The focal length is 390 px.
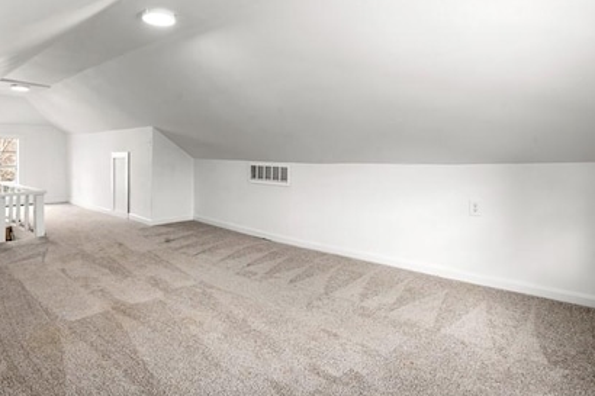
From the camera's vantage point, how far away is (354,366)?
8.02 ft

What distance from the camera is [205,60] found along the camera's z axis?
11.6 ft

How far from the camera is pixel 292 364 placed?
7.92ft

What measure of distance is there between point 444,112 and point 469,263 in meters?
1.54

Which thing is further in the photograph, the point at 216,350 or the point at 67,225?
the point at 67,225

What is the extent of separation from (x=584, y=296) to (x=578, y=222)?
58 cm

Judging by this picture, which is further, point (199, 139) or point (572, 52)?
point (199, 139)

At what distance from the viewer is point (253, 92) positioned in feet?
12.5

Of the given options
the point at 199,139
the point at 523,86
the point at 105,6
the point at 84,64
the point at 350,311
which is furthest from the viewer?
the point at 199,139

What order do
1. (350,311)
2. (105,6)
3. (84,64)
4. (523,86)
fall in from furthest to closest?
(84,64) → (350,311) → (523,86) → (105,6)

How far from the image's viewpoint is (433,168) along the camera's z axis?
412cm

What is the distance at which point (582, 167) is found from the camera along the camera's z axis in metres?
3.44

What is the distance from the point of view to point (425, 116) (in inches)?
133

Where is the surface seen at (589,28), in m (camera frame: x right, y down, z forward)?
(1.53, -0.91, 2.19)

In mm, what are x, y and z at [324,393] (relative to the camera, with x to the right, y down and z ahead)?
(116, 976, 2158)

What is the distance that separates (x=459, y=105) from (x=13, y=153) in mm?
8793

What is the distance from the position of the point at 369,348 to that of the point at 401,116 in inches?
74.5

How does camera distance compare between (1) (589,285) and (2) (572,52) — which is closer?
(2) (572,52)

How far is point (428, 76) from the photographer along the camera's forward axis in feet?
9.42

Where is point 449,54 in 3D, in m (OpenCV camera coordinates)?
(0.97, -0.94, 2.60)

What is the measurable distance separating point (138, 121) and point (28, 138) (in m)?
3.91

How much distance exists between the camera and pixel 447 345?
2.77 m

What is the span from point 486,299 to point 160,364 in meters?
2.67
